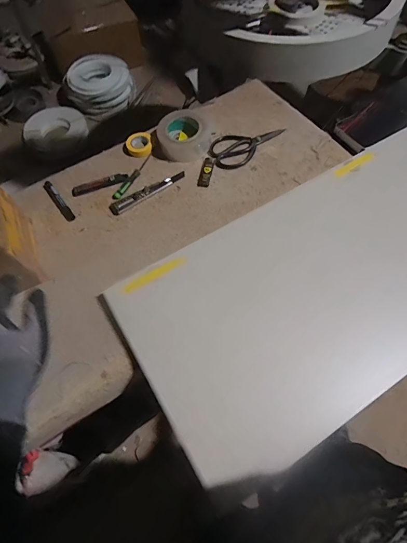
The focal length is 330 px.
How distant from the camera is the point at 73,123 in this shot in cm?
218.0

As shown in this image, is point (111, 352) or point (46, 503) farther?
point (46, 503)

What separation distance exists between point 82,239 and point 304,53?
0.78 m

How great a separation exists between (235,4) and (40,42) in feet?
6.01

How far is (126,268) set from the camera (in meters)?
0.65

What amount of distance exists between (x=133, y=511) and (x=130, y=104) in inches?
89.41

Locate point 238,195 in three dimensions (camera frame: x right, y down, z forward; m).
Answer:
(0.077, -0.166, 0.720)

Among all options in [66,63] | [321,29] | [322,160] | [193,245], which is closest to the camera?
[193,245]

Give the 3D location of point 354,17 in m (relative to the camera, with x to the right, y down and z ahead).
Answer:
(0.481, -0.807, 1.043)

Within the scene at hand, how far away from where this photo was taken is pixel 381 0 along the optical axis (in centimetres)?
102.0

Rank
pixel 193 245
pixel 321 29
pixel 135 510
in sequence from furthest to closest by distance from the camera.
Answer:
1. pixel 135 510
2. pixel 321 29
3. pixel 193 245

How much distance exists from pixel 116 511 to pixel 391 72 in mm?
1875

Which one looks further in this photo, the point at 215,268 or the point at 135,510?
the point at 135,510

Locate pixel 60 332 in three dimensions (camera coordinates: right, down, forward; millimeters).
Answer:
(-257, 110, 591)

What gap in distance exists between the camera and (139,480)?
1.29 metres

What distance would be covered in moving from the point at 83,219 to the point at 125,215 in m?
0.09

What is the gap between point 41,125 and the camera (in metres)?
2.12

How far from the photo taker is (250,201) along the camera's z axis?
0.71 meters

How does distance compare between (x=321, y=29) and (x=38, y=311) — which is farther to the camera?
(x=321, y=29)

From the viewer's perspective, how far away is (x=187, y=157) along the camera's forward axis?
778 mm

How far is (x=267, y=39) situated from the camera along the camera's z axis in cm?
87.2

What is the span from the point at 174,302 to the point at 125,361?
133mm

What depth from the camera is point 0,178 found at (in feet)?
6.56
